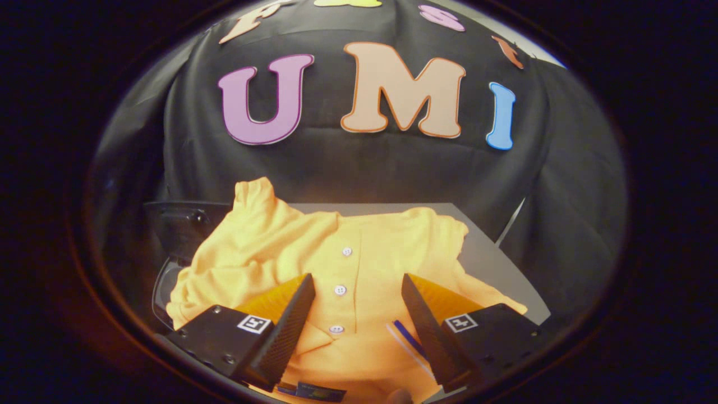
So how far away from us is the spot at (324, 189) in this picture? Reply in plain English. Maybe 50.2 cm.
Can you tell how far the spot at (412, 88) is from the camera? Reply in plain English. I'd estimate 33.7 cm.
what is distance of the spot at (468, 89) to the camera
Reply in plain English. That's 33.9 cm.
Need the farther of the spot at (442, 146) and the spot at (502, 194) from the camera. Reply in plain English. The farther one is the spot at (502, 194).
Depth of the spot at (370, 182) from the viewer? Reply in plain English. It's 49.9 cm away.
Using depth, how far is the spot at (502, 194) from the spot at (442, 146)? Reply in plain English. I'd say 37.4 cm.
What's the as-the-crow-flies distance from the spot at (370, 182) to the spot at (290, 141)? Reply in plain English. About 25.0 cm.
